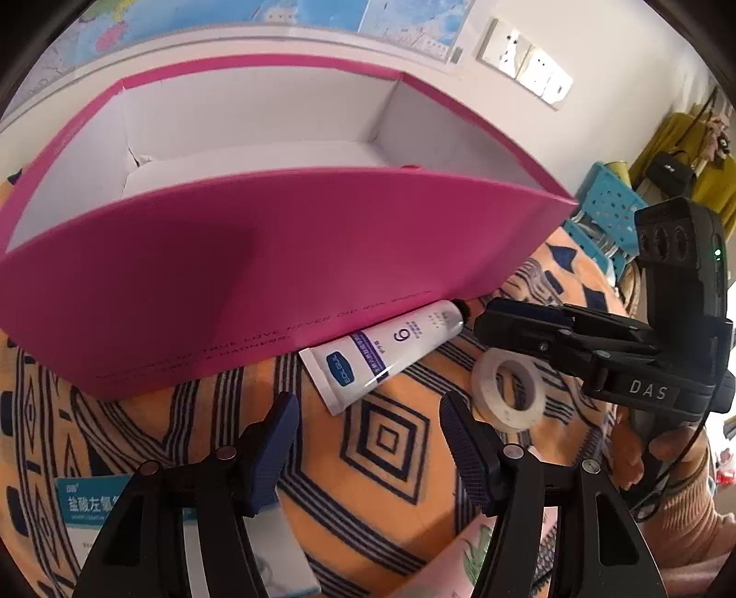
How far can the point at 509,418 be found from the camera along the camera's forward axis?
0.484 feet

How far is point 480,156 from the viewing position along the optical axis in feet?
0.623

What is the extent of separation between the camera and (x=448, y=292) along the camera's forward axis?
0.170m

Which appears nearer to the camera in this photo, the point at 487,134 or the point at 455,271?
the point at 455,271

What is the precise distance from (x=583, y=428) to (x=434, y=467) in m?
0.142

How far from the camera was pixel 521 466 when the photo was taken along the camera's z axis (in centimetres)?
6.4

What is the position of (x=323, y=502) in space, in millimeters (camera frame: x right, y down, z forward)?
(-21, 81, 109)

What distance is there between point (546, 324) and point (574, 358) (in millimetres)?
25

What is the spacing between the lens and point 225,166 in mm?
207

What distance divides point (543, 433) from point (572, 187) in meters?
0.773

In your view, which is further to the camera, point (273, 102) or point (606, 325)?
point (273, 102)

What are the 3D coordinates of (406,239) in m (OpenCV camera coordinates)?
(0.014, -0.031, 0.099)

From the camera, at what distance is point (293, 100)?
21.0cm

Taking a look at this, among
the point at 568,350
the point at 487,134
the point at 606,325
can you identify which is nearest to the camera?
the point at 568,350

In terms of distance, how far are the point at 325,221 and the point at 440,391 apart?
0.119 meters

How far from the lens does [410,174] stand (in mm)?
70

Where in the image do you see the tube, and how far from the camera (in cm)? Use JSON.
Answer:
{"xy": [387, 350], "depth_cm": 14.5}

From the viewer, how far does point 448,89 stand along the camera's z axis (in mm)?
284
